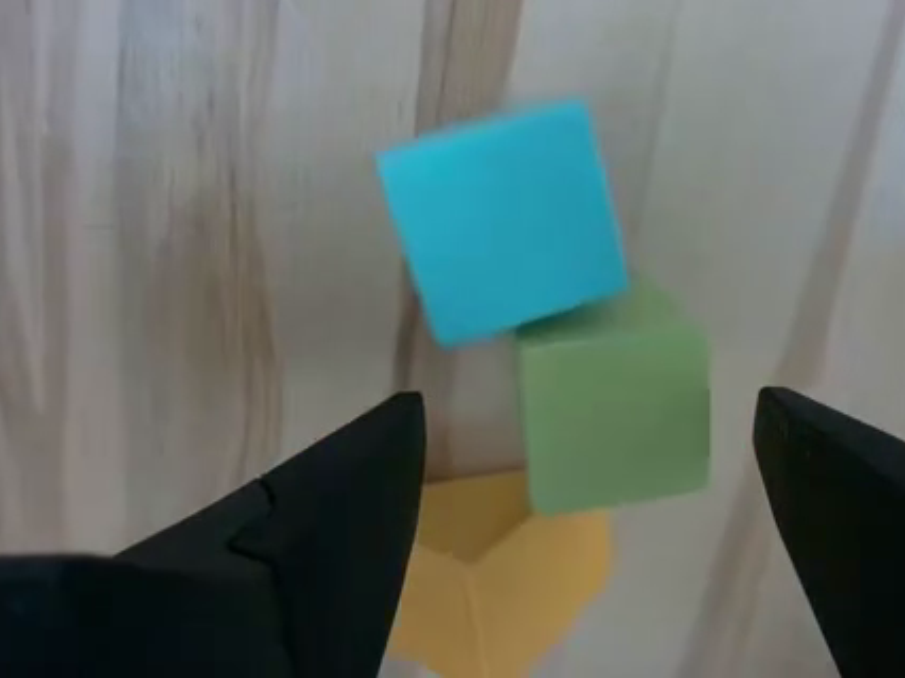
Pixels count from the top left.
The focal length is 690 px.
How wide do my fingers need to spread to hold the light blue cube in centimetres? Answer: 2.9 cm.
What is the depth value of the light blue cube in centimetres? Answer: 9.3 cm.
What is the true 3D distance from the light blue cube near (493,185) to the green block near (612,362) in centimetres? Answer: 3.1 cm.
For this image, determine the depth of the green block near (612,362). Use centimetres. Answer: 10.1 cm.
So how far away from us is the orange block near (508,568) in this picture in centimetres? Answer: 11.9 cm.
